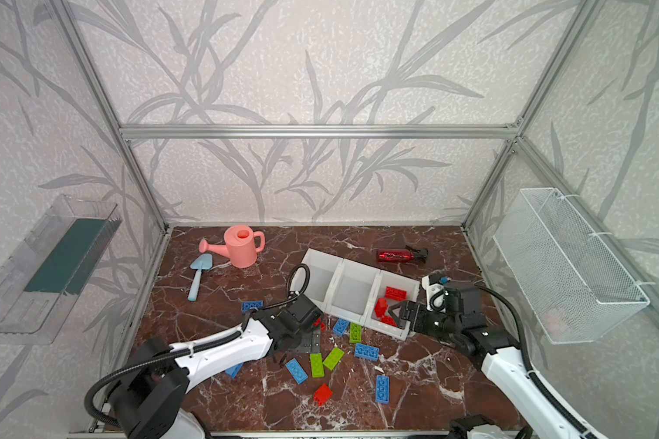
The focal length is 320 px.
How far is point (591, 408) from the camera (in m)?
0.76
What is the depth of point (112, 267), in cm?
96.8
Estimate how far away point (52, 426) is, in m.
0.73
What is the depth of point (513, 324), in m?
1.02
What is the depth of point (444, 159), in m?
1.06
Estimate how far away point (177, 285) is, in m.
1.06
